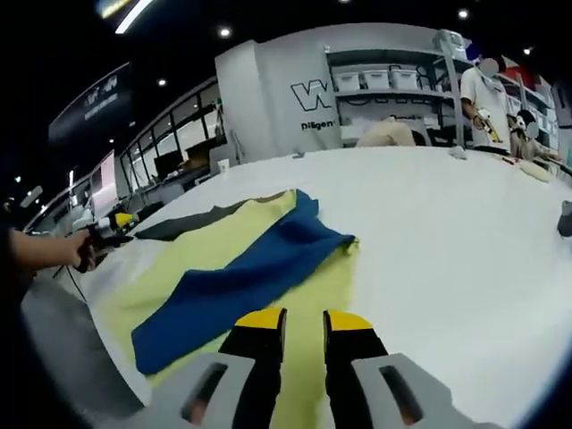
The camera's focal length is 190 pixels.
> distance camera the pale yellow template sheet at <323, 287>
Close to 0.189 metres.
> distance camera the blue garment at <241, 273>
Close to 0.202 metres.
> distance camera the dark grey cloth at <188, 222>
Close to 0.440 metres.
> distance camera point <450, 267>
Close to 0.159 metres.
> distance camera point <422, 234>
Close to 0.224 metres.
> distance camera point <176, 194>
Close to 2.058 metres.
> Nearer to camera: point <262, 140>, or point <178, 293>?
Point <178, 293> is closer.
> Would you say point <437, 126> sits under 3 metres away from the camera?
Yep
